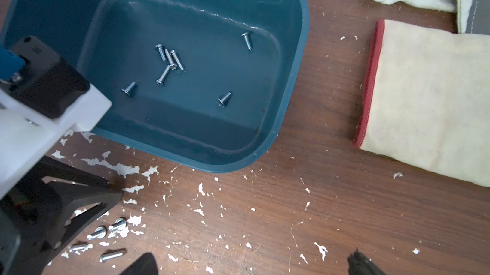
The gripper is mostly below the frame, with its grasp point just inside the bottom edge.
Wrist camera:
Operator check: the teal storage box located at [198, 7] left or right of TCP?
The teal storage box located at [198, 7] is positioned to the gripper's left.
Determine the axial distance between the fingertips and the teal storage box located at [198, 7]. Report lengths in centimeters.
The axial distance from the jaws to the teal storage box located at [198, 7] is 20.7 centimeters.
In the gripper frame, how far must I translate up or down so I'm aligned with the teal storage box located at [198, 7] (centimeters)?
Looking through the wrist camera, the vertical separation between the gripper's forward line and the teal storage box located at [198, 7] is 12.2 centimeters up.
